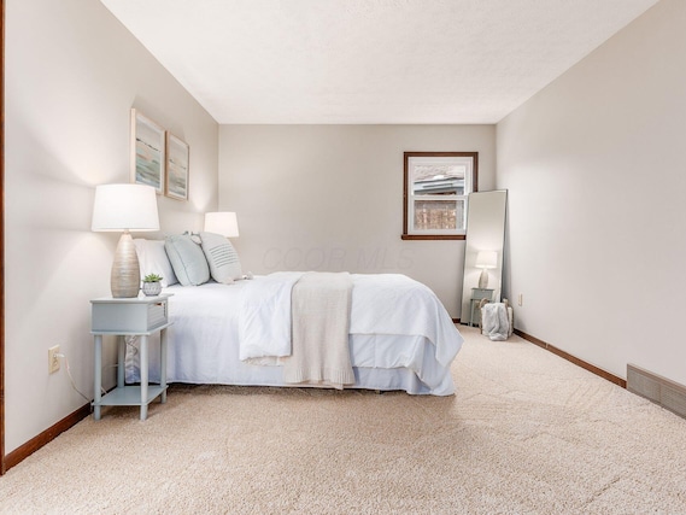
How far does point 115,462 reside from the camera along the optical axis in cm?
171

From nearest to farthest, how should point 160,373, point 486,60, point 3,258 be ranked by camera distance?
point 3,258 < point 160,373 < point 486,60

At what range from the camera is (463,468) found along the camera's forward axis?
169 cm

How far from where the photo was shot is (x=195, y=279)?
113 inches

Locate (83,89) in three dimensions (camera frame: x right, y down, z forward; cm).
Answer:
(-146, -94, 221)

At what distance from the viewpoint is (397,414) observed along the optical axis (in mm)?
2250

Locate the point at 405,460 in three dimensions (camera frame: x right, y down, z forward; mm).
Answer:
(277, 896, 1757)

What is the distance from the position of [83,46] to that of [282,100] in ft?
6.81

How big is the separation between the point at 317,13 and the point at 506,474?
274cm

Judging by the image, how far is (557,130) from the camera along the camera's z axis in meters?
3.57

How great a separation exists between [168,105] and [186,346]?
6.96ft

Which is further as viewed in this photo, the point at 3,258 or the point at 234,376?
the point at 234,376

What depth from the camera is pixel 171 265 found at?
294cm

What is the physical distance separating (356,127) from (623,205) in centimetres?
302

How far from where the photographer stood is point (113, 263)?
216 centimetres

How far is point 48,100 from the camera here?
1.93m

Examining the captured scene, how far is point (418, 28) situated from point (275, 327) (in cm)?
220

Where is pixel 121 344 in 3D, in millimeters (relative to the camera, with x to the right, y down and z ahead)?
(-1363, 533, 2417)

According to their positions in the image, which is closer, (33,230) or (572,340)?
(33,230)

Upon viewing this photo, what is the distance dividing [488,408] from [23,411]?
93.2 inches

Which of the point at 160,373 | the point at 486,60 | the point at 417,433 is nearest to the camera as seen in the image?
the point at 417,433

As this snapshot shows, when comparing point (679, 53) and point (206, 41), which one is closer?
point (679, 53)

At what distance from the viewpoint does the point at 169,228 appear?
3.46 metres
